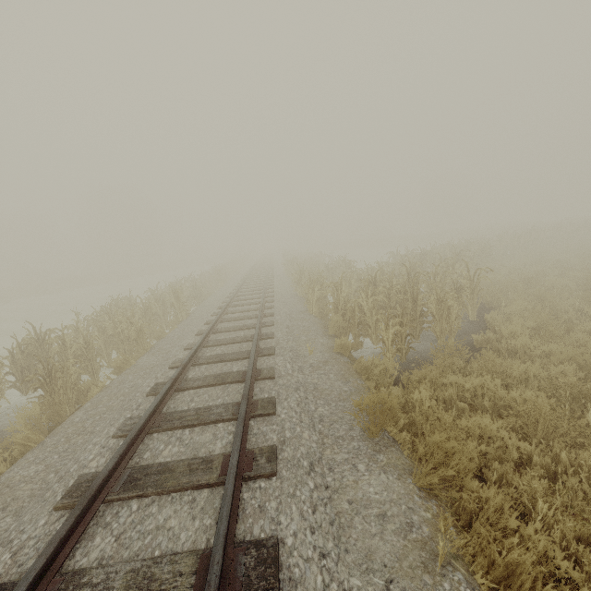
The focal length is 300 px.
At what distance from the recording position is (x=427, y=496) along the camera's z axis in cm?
331

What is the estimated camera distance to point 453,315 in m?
8.19

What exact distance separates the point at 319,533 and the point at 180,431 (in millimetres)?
2603

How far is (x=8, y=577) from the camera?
264 cm

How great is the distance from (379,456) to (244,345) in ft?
16.0

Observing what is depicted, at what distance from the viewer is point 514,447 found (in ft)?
12.2

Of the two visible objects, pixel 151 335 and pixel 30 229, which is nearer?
pixel 151 335

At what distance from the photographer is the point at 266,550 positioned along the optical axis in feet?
8.41

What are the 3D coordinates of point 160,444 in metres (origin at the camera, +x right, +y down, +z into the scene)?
(-1.94, 2.14, 4.23)

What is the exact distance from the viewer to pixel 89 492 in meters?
3.20

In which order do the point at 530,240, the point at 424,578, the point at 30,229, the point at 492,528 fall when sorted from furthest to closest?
the point at 30,229 > the point at 530,240 > the point at 492,528 > the point at 424,578

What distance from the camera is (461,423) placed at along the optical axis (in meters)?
4.19

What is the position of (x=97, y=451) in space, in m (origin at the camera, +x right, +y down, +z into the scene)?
(-2.85, 2.24, 4.25)

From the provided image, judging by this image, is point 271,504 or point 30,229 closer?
point 271,504

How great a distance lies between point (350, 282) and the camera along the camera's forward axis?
1255cm

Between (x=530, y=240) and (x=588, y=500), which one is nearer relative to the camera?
(x=588, y=500)

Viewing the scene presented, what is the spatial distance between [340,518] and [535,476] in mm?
2290

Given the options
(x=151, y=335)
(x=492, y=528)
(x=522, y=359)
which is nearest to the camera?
(x=492, y=528)

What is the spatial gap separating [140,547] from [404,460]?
120 inches
